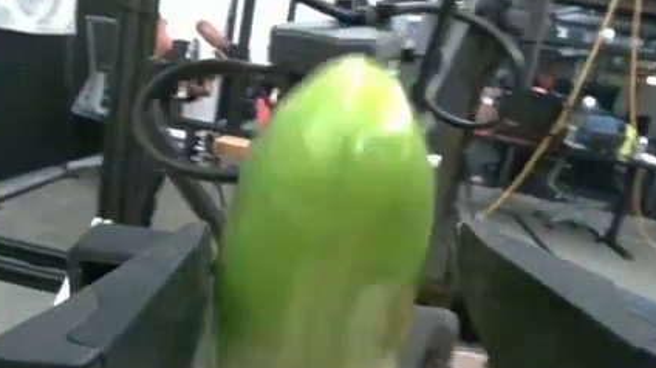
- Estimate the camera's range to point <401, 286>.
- 3.8 in
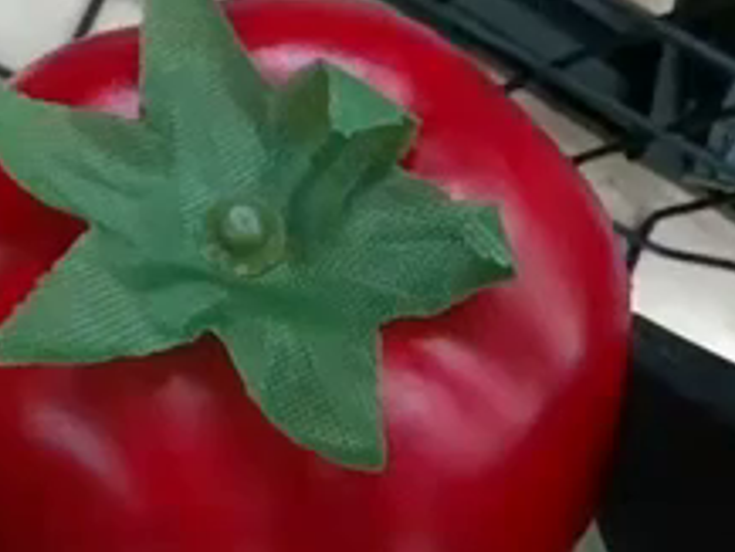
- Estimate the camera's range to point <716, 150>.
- 8.8 in
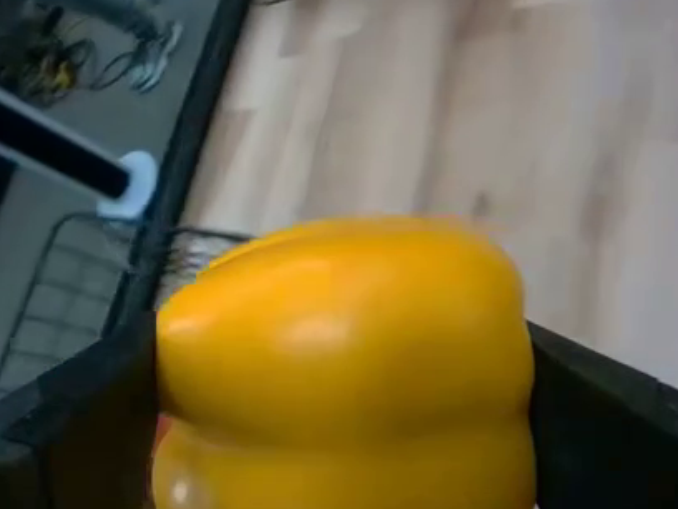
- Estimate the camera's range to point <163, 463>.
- 3.7 in
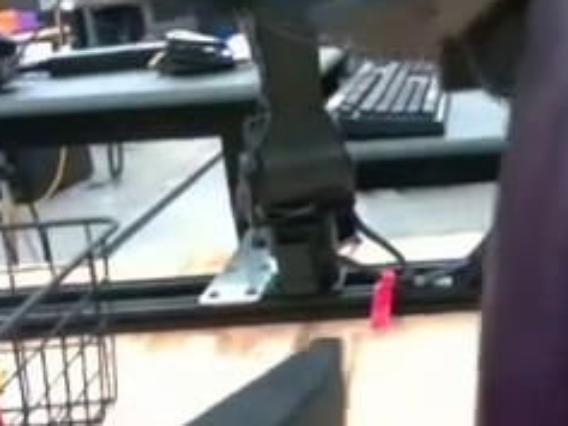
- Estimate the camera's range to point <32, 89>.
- 43.8 in
